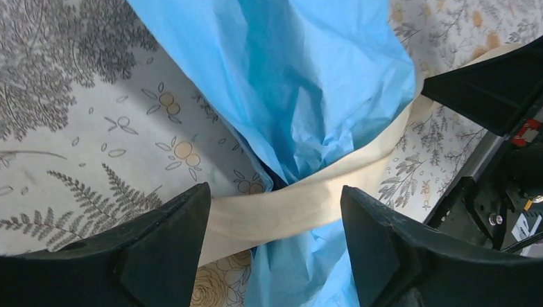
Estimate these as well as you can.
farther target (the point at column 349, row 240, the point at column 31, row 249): the point at column 31, row 249
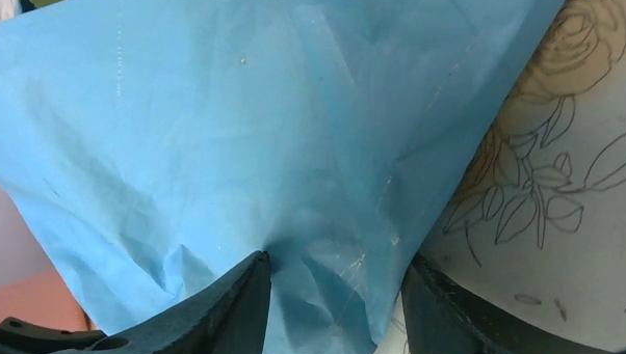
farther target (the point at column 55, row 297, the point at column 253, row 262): the point at column 55, row 297
